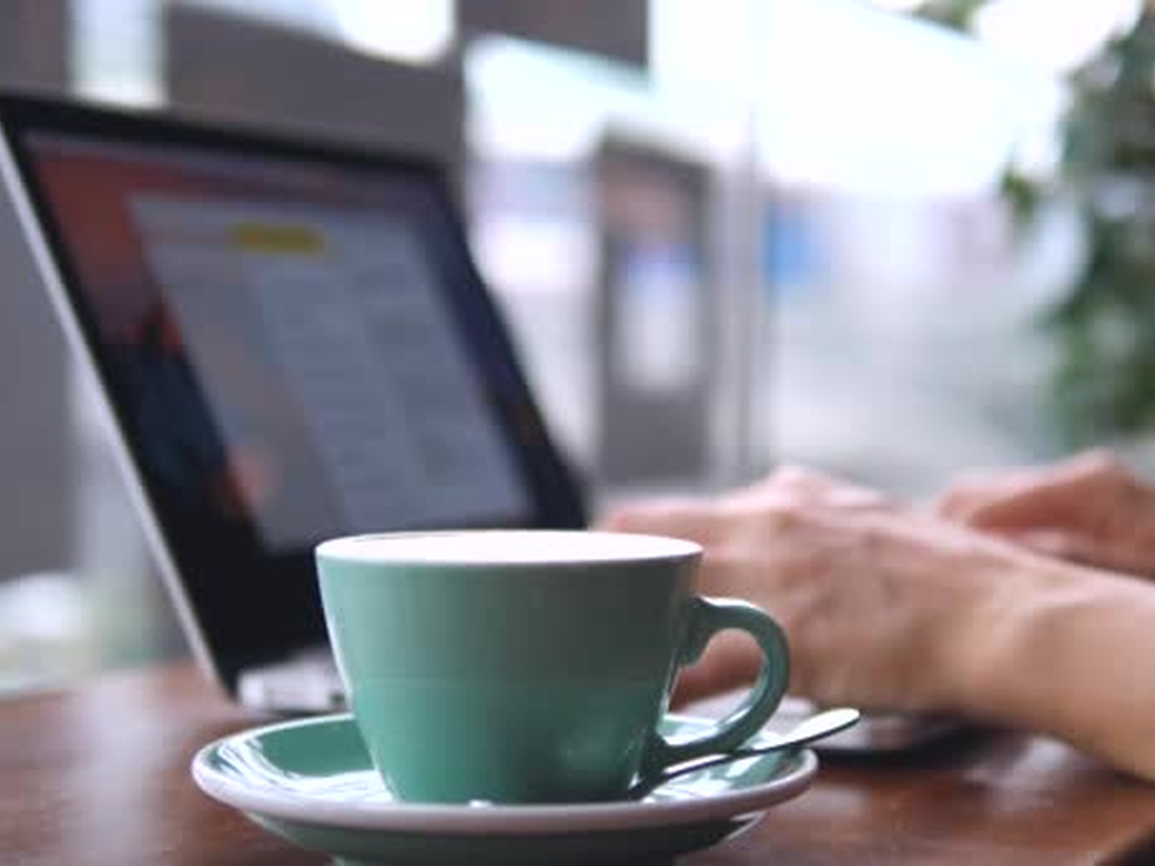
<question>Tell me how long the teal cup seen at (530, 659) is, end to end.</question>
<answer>About 10.5 centimeters.</answer>
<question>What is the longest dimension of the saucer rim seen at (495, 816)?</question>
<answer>About 13.7 centimeters.</answer>
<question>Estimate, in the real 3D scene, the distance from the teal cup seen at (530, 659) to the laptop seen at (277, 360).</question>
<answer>About 31.2 centimeters.</answer>
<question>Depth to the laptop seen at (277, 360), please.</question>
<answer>About 91.7 centimeters.</answer>
